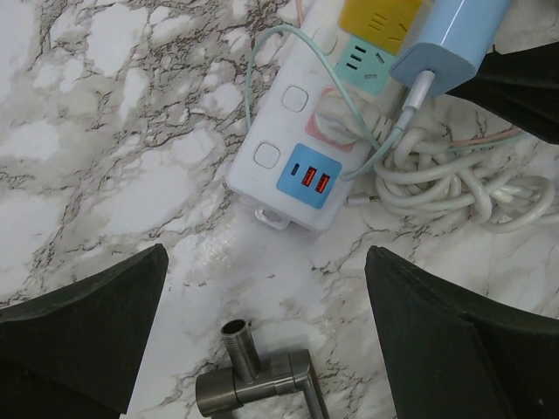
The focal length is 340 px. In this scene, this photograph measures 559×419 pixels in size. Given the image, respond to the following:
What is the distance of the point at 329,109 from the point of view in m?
0.21

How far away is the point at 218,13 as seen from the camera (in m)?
0.26

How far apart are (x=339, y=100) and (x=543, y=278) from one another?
0.686 ft

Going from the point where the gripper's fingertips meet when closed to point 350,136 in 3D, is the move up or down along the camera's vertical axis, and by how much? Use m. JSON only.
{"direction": "up", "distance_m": 0.068}

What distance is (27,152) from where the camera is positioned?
10.45 inches

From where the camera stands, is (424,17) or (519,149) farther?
(519,149)

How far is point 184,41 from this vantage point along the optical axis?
0.847ft

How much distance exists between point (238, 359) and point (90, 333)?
16.5 centimetres

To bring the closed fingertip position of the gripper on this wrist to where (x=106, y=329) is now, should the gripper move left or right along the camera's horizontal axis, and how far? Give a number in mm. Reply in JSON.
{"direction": "left", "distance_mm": 45}

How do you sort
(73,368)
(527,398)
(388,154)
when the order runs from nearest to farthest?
(527,398) < (73,368) < (388,154)

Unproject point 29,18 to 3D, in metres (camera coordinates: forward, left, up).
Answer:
(0.261, 0.194, 0.150)

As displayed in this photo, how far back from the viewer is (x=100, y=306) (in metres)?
0.10

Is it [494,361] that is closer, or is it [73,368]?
[494,361]

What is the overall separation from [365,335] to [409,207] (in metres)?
0.11

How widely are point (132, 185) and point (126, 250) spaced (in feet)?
0.17

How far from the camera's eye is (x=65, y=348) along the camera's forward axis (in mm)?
80

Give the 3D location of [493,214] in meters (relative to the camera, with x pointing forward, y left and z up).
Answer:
(0.257, -0.161, 0.000)

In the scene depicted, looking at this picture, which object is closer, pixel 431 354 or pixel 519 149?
pixel 431 354

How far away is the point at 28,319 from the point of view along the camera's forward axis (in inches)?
2.90

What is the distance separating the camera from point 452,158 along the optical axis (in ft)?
0.67

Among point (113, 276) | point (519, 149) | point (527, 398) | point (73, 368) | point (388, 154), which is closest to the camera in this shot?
point (527, 398)

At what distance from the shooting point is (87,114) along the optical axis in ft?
0.86

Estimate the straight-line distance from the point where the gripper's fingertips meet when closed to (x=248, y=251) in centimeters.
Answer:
11.7

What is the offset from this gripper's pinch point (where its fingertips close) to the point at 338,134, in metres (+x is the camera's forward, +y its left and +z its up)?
(0.071, -0.043, 0.069)

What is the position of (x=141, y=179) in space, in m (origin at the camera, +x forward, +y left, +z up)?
(0.264, 0.108, 0.027)

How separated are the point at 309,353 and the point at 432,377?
0.18 metres

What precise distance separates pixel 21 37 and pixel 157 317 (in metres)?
0.24
